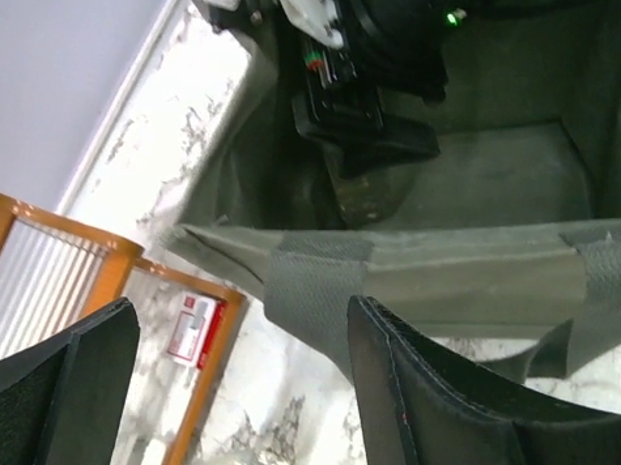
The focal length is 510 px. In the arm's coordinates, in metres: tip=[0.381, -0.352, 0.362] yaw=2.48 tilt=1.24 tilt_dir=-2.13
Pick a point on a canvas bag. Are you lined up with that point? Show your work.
Canvas bag: at (536, 231)
Spot straight below the gripper: (295, 344)
Gap right in the picture ≈ 0.099 m
Gap up in the picture ≈ 0.040 m
Picture right, in the arm's axes = (cos(yaw), sin(yaw)) = (cos(2.48), sin(2.48)) = (-0.789, 0.614)
Picture up, in the arm's axes = (-sin(yaw), cos(yaw)) = (-0.614, -0.789)
Move = gap right × picture right + gap up × picture up = 0.099 × (-0.789, 0.614) + 0.040 × (-0.614, -0.789) = (-0.103, 0.029) m
New position = tip + move = (0.381, -0.352) + (-0.103, 0.029) = (0.278, -0.323) m
Length of the move = √((-0.103)² + 0.029²) = 0.107 m
Lined up (within 0.02 m)? 0.107 ≥ 0.02, so no
